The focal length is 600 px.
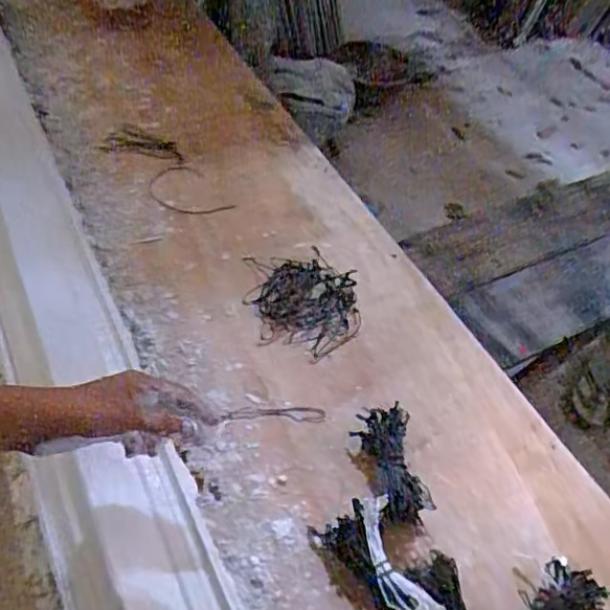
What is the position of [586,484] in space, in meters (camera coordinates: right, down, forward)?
(0.324, 0.207, 0.692)

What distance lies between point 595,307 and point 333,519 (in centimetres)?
89.3

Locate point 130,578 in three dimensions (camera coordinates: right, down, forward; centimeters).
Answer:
(-16.0, 24.9, 54.5)

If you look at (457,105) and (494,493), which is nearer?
(494,493)

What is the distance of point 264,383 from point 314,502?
0.17 metres

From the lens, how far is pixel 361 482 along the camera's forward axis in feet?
2.26

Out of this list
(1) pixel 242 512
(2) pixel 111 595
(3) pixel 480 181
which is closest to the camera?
(2) pixel 111 595

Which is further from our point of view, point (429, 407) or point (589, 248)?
point (589, 248)

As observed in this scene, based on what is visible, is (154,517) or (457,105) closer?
(154,517)

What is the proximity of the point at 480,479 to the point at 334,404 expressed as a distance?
190 mm

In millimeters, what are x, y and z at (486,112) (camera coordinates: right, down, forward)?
(786, -836, 2589)

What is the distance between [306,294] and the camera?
86.5cm

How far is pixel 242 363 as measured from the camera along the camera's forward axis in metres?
0.78

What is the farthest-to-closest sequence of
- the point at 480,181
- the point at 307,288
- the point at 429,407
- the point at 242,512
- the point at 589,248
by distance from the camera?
1. the point at 480,181
2. the point at 589,248
3. the point at 307,288
4. the point at 429,407
5. the point at 242,512

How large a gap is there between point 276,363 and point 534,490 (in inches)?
13.40

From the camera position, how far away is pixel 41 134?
1.23 metres

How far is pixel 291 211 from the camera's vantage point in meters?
0.97

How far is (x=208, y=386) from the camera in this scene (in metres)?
0.75

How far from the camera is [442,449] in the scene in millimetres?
705

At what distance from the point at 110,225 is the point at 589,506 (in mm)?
795

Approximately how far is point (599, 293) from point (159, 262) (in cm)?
95.6

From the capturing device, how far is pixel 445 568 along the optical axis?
0.61 meters

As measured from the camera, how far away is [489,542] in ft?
2.10
